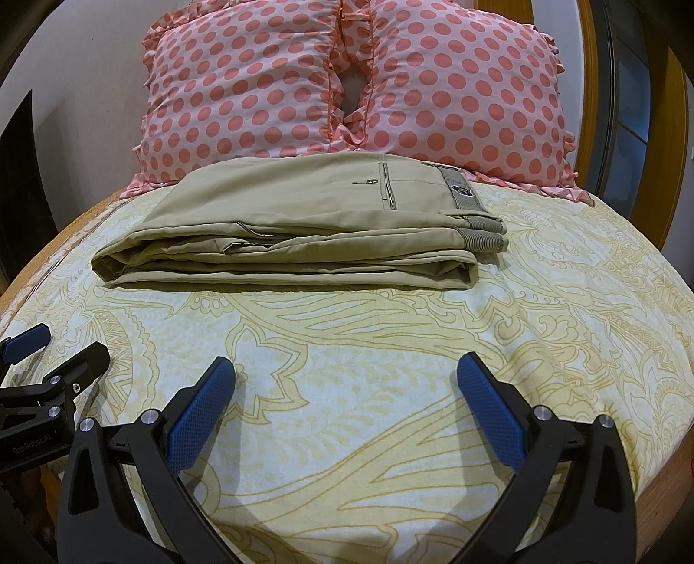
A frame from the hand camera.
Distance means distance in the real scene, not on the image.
Going straight from the spot at (545, 361) to the spot at (443, 281) covers 0.07m.
The spot at (405, 92) sits 0.33m from the camera.
The depth of the spot at (442, 195) is 0.20m.
The spot at (405, 92) and the spot at (442, 195) are 0.26m apart.
